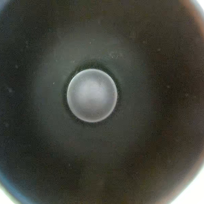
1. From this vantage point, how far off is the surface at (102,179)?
About 7.8 centimeters.
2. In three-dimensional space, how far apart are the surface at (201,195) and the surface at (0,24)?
About 28.6 centimeters.
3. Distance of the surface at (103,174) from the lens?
About 8.1 centimeters.
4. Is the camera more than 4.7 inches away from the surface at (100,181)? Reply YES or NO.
NO.
